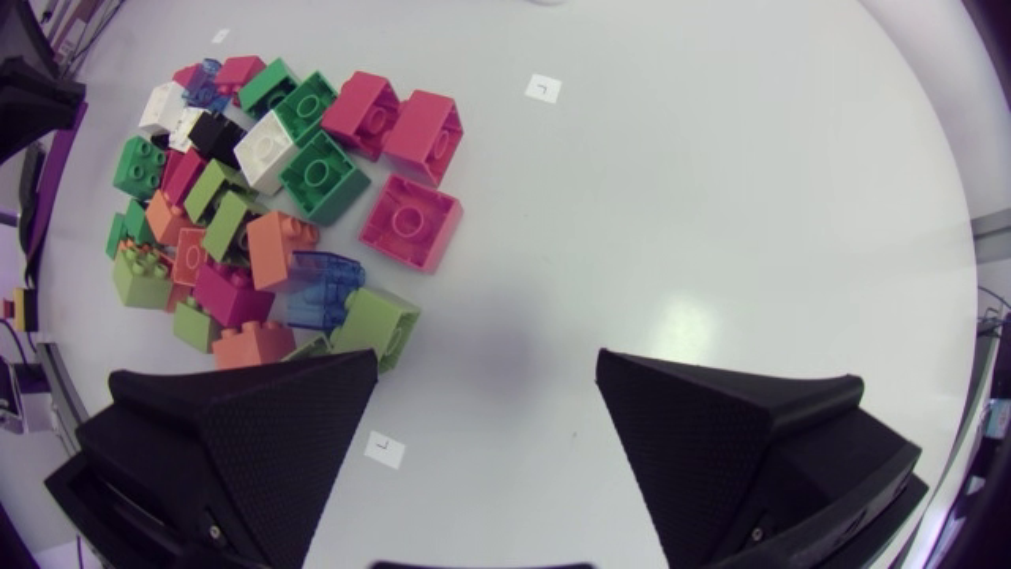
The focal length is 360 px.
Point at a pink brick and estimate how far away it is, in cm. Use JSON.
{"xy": [411, 222], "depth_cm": 14.8}
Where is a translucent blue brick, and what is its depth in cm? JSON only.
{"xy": [324, 277], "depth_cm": 13.1}
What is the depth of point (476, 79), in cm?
16.9
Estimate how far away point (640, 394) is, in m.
0.08
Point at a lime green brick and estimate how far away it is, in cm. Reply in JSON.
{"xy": [375, 327], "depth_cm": 12.7}
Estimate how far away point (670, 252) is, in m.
0.15
